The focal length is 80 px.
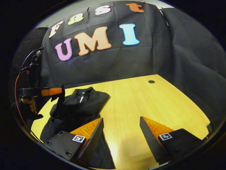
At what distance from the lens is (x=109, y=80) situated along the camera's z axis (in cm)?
85.4

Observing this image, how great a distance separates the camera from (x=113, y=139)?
21.9 cm

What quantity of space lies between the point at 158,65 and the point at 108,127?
2.577 feet

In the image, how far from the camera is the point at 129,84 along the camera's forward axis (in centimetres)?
61.3

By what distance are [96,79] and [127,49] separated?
0.486m

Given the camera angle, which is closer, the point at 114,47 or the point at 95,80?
the point at 114,47

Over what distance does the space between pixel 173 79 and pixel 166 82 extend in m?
0.336

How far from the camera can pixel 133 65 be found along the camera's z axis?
74.4 cm

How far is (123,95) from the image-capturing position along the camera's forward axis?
0.490 meters

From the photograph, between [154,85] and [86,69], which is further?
[86,69]

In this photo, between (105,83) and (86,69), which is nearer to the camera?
(105,83)

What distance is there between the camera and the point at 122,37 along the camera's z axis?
62.6 cm

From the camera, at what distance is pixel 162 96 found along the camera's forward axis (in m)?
0.390

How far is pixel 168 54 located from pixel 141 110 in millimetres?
750

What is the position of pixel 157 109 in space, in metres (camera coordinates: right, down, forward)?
(0.214, 0.126, 0.312)

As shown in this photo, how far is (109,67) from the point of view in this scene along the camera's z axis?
79.1 cm

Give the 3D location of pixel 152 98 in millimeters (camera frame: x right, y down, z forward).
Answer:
(225, 82, 397)

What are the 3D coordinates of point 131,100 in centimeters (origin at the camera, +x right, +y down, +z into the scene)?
(10.3, 9.8, 42.4)

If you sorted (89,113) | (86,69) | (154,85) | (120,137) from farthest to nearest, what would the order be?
(86,69), (154,85), (89,113), (120,137)

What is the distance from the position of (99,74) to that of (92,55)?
246 millimetres

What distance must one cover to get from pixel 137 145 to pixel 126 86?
1.548ft

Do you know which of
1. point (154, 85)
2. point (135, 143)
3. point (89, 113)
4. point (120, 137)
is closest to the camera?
point (135, 143)

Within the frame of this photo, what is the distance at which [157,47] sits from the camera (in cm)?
61.5
